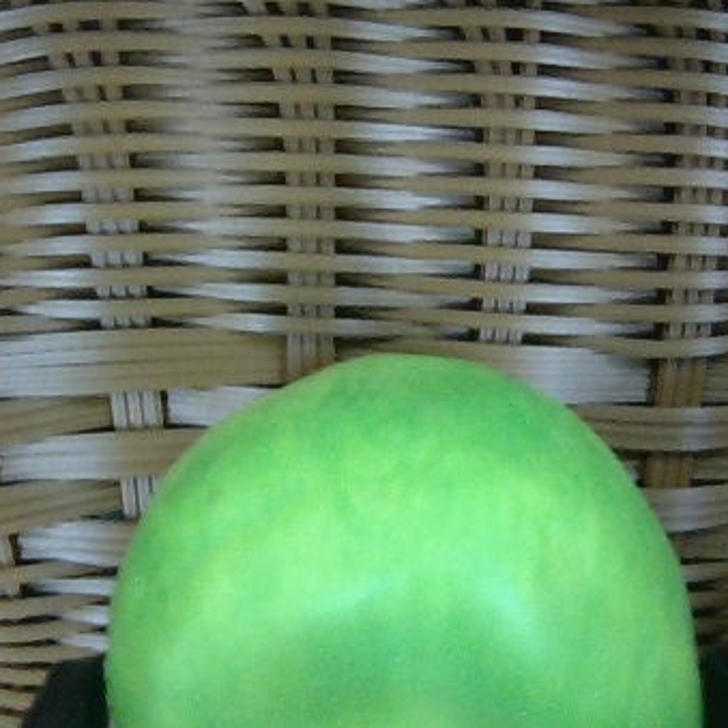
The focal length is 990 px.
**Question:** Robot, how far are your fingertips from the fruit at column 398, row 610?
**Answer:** Roughly 0.048 metres.

